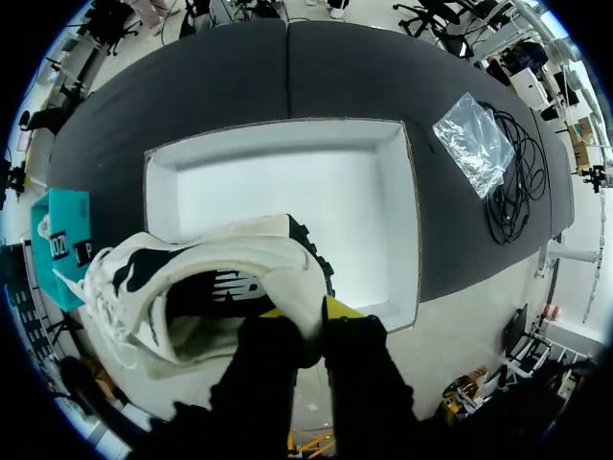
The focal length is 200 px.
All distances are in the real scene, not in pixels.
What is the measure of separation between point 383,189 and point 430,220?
122 millimetres

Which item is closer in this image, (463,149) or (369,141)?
(369,141)

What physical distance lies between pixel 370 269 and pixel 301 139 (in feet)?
0.81

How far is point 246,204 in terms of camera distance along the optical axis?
0.33 meters

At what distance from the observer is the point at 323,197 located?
0.33m

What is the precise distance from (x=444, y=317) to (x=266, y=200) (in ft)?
5.17

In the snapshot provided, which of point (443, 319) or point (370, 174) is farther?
point (443, 319)

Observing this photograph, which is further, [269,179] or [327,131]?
[269,179]

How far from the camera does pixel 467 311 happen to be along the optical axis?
1.19 m

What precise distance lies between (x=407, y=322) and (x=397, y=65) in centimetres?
53.8

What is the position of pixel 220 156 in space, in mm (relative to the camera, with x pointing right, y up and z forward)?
(-154, 119, 311)

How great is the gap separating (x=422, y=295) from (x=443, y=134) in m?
0.35

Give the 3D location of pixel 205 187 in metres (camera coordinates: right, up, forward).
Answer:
(-0.184, 0.068, 0.317)

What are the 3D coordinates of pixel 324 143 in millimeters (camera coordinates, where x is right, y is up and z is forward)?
(23, 137, 317)

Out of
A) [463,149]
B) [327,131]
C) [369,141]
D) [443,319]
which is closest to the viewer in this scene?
[327,131]

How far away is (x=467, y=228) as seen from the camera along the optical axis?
0.36 meters

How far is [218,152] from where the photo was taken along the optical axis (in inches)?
11.39

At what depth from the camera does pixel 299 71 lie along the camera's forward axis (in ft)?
1.05

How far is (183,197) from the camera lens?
12.39 inches

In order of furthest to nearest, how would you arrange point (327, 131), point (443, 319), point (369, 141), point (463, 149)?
point (443, 319) > point (463, 149) > point (369, 141) > point (327, 131)

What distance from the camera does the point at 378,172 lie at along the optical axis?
336 mm

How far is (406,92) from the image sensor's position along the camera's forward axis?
0.34m

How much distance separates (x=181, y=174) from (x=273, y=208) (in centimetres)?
19.1
